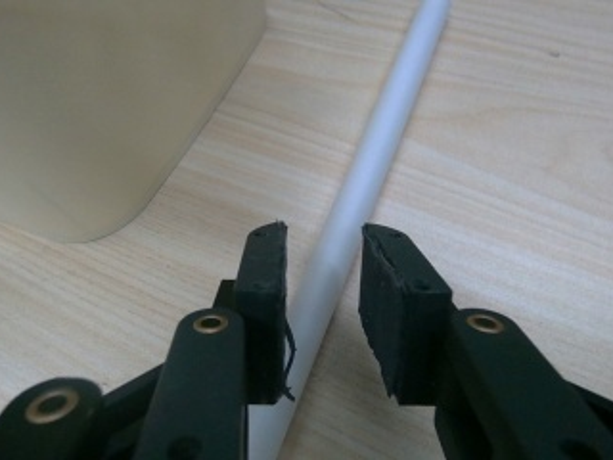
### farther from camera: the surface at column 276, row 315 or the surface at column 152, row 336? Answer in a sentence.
The surface at column 152, row 336 is further away.

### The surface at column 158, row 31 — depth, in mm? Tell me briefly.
Depth: 114 millimeters.

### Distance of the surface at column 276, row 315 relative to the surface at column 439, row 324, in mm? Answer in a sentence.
That's roughly 28 millimeters.

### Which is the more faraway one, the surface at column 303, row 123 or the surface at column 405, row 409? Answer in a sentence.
The surface at column 303, row 123 is deeper.

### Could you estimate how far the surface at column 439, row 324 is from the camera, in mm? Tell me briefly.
About 73 millimeters from the camera.

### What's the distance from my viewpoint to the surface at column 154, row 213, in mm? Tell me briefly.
Depth: 141 millimeters.

